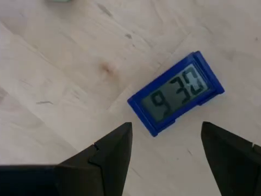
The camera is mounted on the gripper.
What is the depth value of the blue clock at pixel [176, 101]? Tell me briefly.
Looks like 14.1 cm.
For a 1.9 cm opening, is the blue clock at pixel [176, 101] narrow enough?
No.
How far does the blue clock at pixel [176, 101] extend at its longest? Tell me briefly.
Looks like 6.7 cm.
